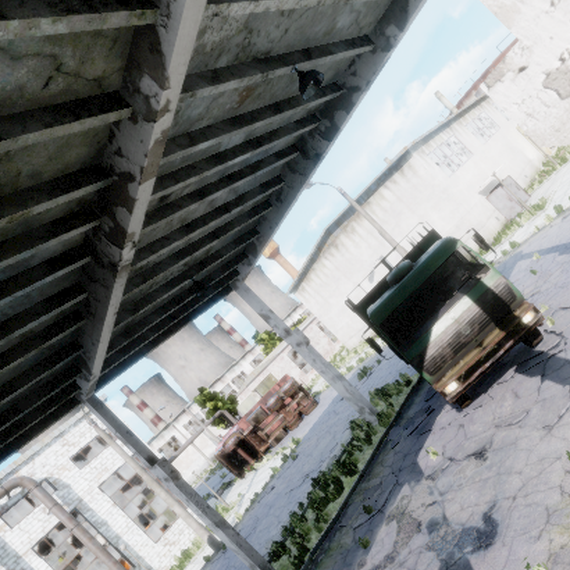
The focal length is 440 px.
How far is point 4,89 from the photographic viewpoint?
473 centimetres

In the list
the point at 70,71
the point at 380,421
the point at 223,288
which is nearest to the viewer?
the point at 70,71

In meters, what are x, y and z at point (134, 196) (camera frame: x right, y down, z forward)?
(-2.17, -1.23, 6.78)

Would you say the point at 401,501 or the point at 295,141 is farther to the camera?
the point at 295,141

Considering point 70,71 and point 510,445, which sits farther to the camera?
point 510,445

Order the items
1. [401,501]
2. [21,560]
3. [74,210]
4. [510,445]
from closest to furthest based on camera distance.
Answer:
[74,210]
[510,445]
[401,501]
[21,560]

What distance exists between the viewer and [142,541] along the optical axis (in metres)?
26.5

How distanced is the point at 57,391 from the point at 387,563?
8.81 metres

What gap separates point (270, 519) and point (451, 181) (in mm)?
22704

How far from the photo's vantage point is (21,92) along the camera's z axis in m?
4.90

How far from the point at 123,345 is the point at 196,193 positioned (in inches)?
199

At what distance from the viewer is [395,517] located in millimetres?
9581

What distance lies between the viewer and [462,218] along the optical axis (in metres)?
28.2

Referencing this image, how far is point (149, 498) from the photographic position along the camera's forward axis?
39.3 metres

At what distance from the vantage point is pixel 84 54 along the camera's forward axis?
513 centimetres

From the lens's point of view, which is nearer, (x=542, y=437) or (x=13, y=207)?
(x=13, y=207)

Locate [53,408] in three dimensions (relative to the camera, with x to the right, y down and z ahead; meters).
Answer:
(-6.10, 3.32, 11.77)

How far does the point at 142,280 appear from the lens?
11.0 meters

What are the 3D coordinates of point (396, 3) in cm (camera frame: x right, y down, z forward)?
(241, -588, 1011)

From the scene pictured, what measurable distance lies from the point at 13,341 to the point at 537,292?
1457 centimetres

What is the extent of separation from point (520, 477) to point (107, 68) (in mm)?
8664

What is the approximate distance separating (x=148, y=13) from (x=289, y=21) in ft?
11.6

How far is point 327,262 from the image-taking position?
36141 mm
